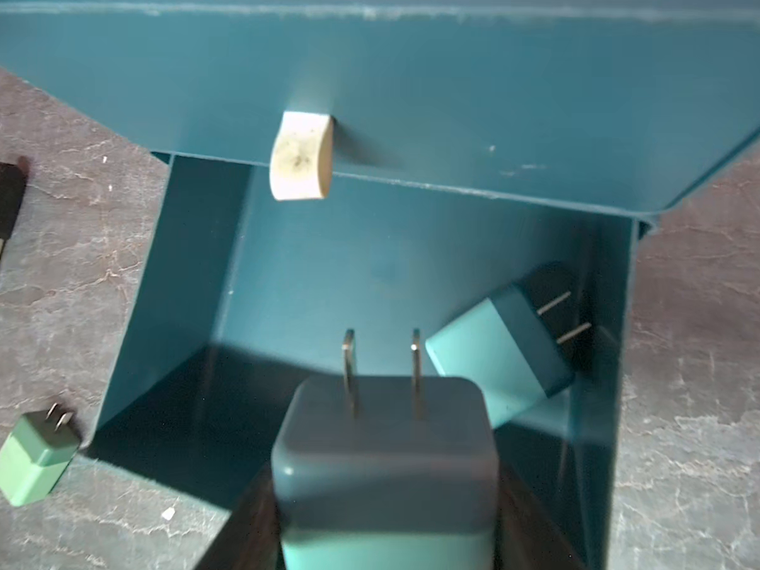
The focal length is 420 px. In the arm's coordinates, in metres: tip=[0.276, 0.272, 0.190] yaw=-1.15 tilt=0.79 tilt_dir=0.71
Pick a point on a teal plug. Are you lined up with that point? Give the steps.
Teal plug: pixel (384, 445)
Spot straight below the gripper: (385, 488)
Offset right in the picture ≈ 0.007 m
Offset up in the picture ≈ 0.012 m
Picture right, in the arm's axes = (cos(yaw), sin(yaw)) = (cos(-1.15), sin(-1.15)) = (0.408, -0.913)
Picture up, in the arm's axes = (-sin(yaw), cos(yaw)) = (0.913, 0.408)
Move = offset right × picture right + offset up × picture up = 0.007 × (0.408, -0.913) + 0.012 × (0.913, 0.408) = (0.014, -0.001) m
Target = tip + move = (0.276, 0.272) + (0.014, -0.001) = (0.290, 0.271) m
Distance to move = √(0.014² + (-0.001)²) = 0.014 m
Lined up (within 0.02 m)? 0.014 < 0.02, so yes
